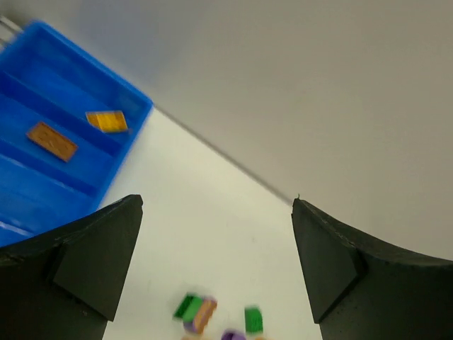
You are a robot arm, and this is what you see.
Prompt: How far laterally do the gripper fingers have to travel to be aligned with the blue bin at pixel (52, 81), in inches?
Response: left: 11 in

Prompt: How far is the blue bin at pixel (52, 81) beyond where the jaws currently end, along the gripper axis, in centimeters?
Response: 32 cm

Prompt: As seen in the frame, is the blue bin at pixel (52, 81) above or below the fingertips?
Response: above

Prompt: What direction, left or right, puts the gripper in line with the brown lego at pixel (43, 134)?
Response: left

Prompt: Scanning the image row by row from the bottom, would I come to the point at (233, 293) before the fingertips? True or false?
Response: true

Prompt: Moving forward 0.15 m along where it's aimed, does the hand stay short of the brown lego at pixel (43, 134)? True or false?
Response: true

